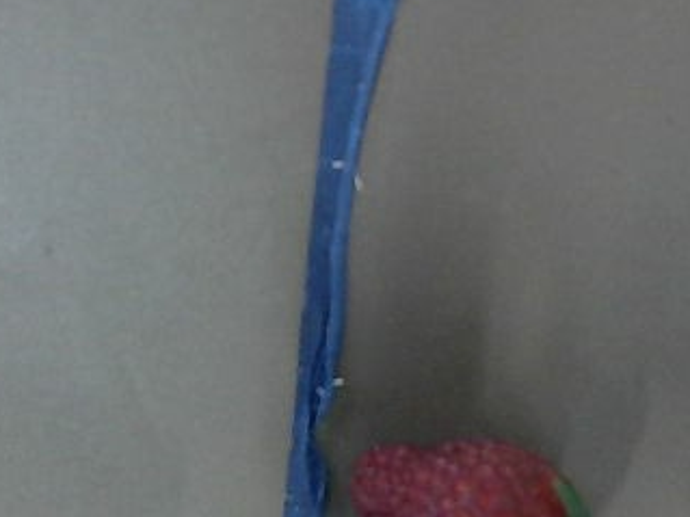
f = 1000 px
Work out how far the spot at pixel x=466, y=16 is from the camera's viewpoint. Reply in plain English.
Measured from the camera, the spot at pixel x=466, y=16 is 13.7 cm away.
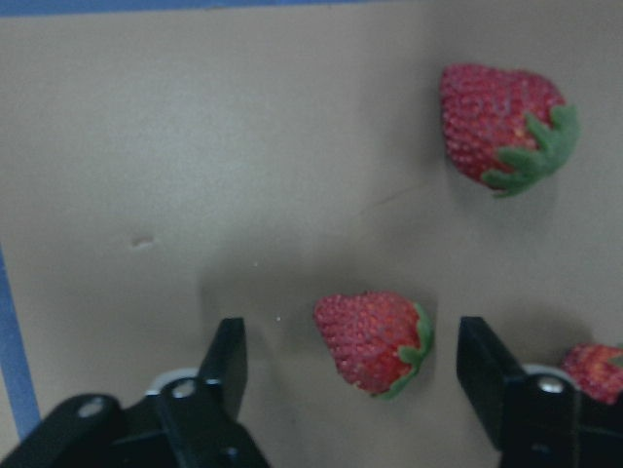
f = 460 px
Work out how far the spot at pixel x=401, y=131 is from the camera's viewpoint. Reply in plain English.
Measured from the camera, the spot at pixel x=401, y=131 is 13.6 cm away.
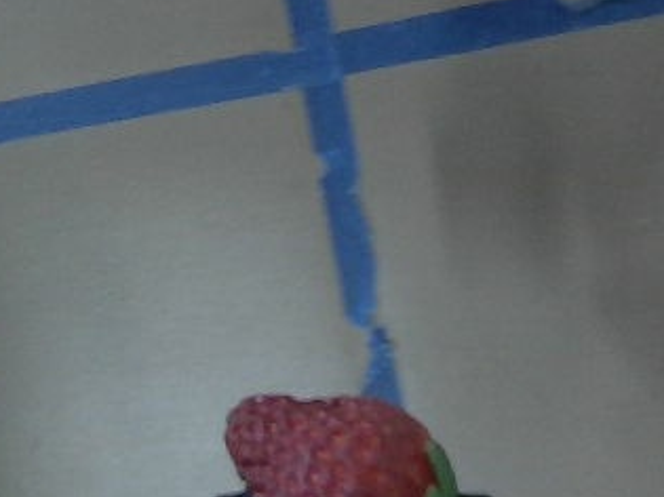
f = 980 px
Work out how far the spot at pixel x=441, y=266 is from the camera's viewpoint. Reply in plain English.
Measured from the camera, the spot at pixel x=441, y=266 is 22.6 cm away.
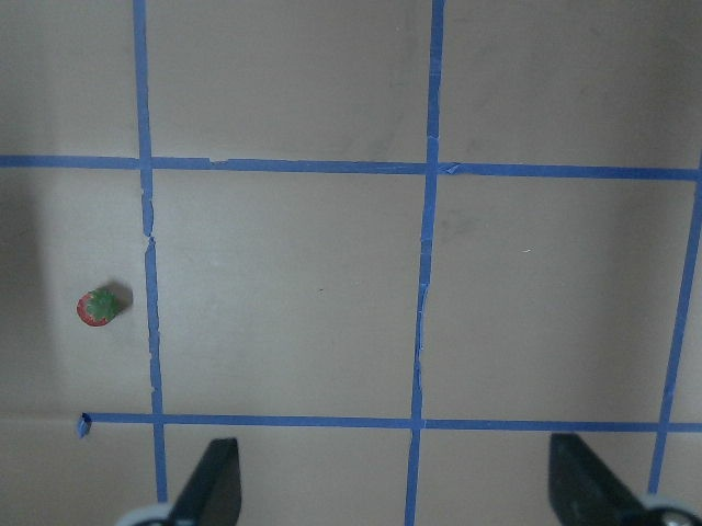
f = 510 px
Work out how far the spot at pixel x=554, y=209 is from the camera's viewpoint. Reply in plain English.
Measured from the camera, the spot at pixel x=554, y=209 is 44.5 cm away.
